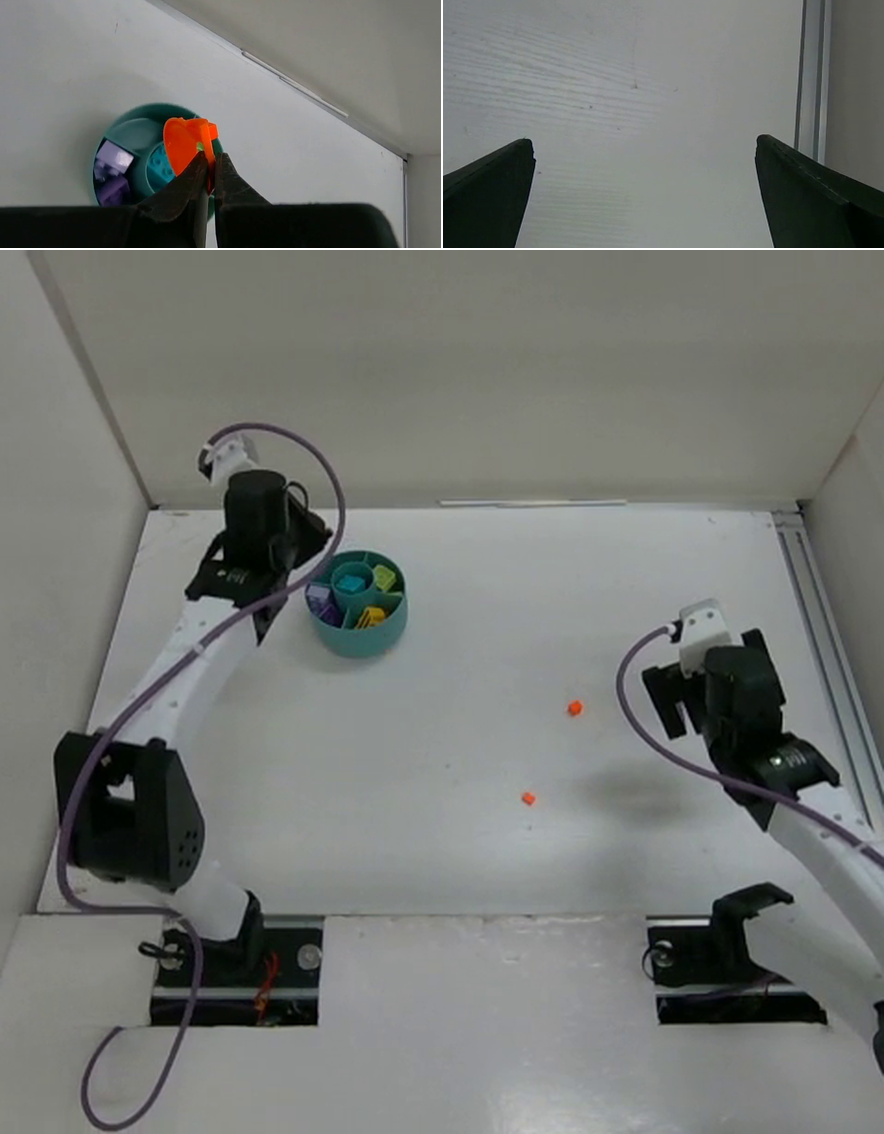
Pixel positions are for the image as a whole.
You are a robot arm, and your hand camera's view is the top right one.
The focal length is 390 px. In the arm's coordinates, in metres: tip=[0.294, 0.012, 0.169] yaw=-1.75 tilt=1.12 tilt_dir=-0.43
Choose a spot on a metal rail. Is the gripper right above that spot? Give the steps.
Metal rail: pixel (814, 5)
Going straight down, the gripper lands at: (561, 155)
Error right in the image ~ 0.280 m
Error up in the image ~ 0.169 m
Image right, in the arm's axes = (cos(yaw), sin(yaw)) = (cos(-1.75), sin(-1.75)) = (-0.178, -0.984)
Image up, in the arm's axes = (-sin(yaw), cos(yaw)) = (0.984, -0.178)
Move = error right * image right + error up * image up = 0.280 * (-0.178, -0.984) + 0.169 * (0.984, -0.178) = (0.116, -0.306) m
Target = tip + move = (0.294, 0.012) + (0.116, -0.306) = (0.410, -0.294) m
Distance to move = sqrt(0.116**2 + (-0.306)**2) = 0.327 m
Lined up (within 0.02 m)? 0.327 >= 0.02, so no
